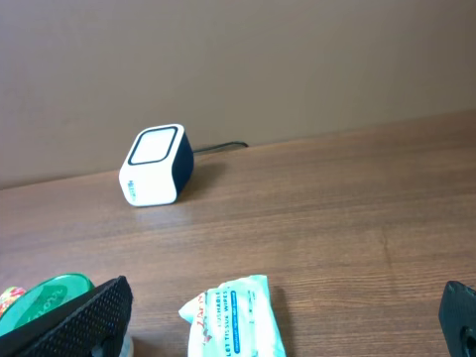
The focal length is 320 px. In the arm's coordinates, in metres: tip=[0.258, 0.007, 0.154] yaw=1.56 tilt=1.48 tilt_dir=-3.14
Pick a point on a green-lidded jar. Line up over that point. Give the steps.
Green-lidded jar: at (64, 287)
Where the gripper would land: below the picture
Error right in the picture ~ -0.187 m
Error up in the picture ~ 0.104 m
Picture right, in the arm's axes = (cos(yaw), sin(yaw)) = (cos(1.56), sin(1.56)) = (0.011, 1.000)
Picture up, in the arm's axes = (-sin(yaw), cos(yaw)) = (-1.000, 0.011)
Move = error right * picture right + error up * picture up = -0.187 * (0.011, 1.000) + 0.104 * (-1.000, 0.011) = (-0.106, -0.186) m
Target = tip + move = (0.258, 0.007) + (-0.106, -0.186) = (0.152, -0.179) m
Distance to move = sqrt((-0.106)**2 + (-0.186)**2) = 0.214 m
Lined up to begin with (within 0.02 m)? 0.214 >= 0.02, so no
